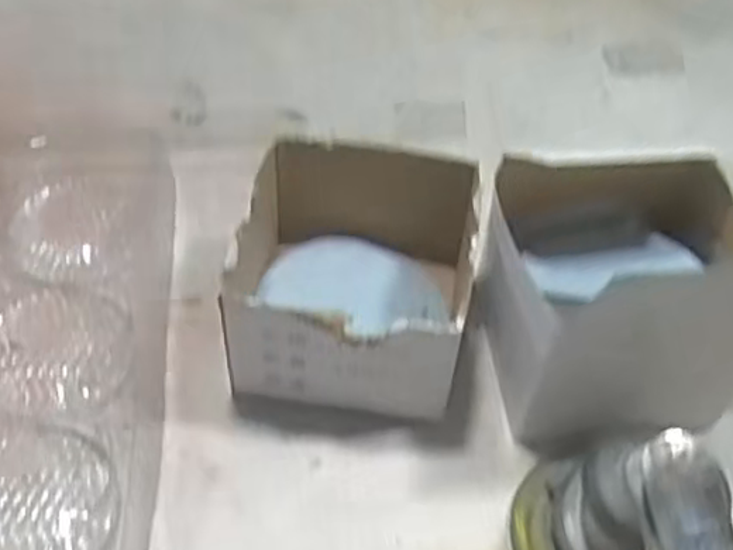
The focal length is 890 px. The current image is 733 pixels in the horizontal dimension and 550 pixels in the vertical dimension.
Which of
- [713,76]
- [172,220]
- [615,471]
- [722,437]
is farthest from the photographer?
[713,76]

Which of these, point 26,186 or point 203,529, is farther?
point 26,186

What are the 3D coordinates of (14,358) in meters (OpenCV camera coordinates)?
(-0.225, 0.054, 0.566)

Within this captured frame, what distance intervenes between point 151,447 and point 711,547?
12.23 inches

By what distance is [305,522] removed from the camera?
0.50 m

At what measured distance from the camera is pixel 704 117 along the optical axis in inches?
31.48

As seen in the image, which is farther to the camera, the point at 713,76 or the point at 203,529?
the point at 713,76

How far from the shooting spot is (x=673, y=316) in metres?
0.46

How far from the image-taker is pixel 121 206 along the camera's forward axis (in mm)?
653

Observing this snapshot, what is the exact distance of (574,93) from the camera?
0.79m

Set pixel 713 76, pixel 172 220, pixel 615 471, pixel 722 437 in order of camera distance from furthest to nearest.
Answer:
pixel 713 76 → pixel 172 220 → pixel 722 437 → pixel 615 471

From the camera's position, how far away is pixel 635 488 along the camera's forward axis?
17.05 inches

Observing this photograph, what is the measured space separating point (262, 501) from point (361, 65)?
17.28 inches

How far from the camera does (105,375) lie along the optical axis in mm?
559

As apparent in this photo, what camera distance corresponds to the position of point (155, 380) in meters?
0.56

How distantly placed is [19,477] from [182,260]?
18.5cm

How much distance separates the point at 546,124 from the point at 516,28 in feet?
0.43

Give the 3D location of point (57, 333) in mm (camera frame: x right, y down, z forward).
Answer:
(-203, 38, 580)

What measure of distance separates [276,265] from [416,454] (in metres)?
0.16

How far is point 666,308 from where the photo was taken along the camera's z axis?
0.46 meters

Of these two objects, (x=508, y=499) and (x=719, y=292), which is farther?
(x=508, y=499)

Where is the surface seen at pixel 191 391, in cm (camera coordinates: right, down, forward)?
(-11.1, 7.3, 55.9)

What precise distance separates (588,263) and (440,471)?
15.6cm
